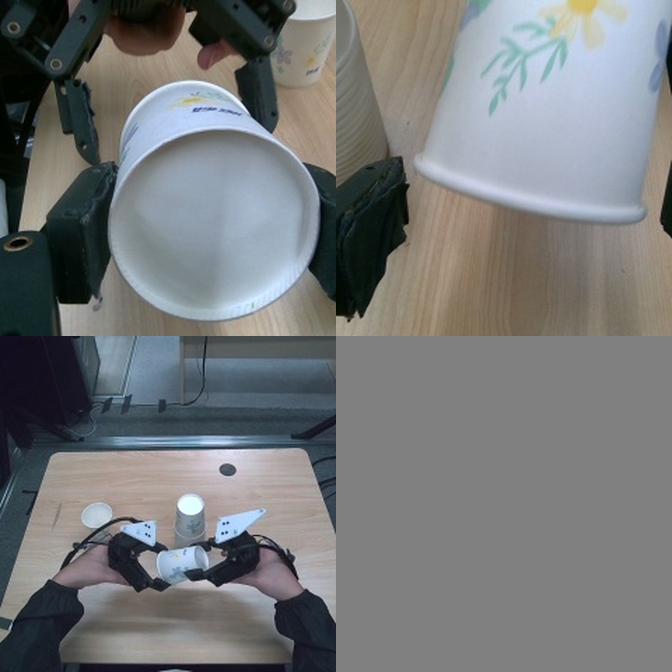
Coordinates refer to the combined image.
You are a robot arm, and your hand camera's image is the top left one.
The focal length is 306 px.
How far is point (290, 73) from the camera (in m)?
0.312
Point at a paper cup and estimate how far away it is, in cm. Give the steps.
Position in the image: (210, 203)
Edges: (129, 285), (271, 136)
Apparent size = √((271 − 129)² + (285 − 136)²) = 206 px
Real size ≈ 4.9 cm
Distance from the camera = focal length × real size ÷ apparent size = 306 × 4.9 ÷ 206 = 7.3 cm
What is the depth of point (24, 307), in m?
0.051
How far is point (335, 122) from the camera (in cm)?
28.6
